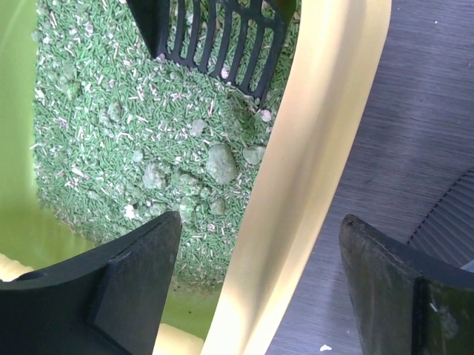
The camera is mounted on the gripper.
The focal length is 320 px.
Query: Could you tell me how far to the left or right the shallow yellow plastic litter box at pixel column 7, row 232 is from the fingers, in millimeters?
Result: Looks like 221 millimeters left.
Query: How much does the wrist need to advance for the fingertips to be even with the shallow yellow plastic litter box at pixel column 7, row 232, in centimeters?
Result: I'd say 6.2 centimeters.
